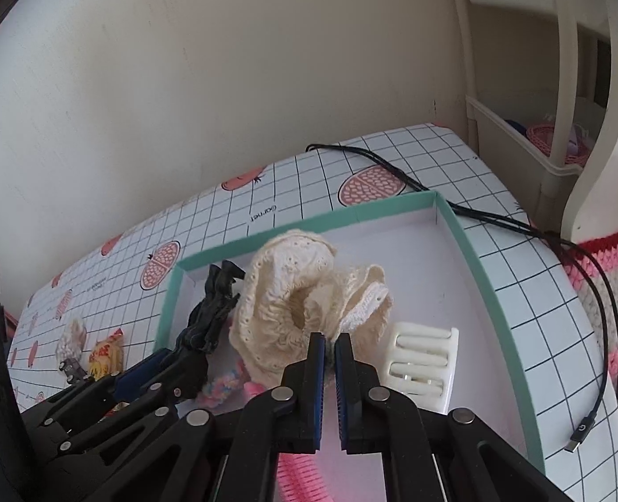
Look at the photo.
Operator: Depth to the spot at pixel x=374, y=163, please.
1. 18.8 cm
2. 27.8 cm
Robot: 2
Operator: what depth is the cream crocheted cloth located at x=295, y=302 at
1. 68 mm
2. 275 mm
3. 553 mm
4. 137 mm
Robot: 4
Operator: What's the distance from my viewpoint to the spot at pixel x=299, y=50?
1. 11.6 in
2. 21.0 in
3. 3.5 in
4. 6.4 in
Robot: 1
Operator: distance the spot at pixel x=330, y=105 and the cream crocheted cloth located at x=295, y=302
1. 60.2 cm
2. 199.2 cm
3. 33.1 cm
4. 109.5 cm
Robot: 3
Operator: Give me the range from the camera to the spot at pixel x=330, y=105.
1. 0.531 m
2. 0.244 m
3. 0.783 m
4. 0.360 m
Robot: 4
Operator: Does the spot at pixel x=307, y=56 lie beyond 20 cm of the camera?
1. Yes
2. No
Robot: 1
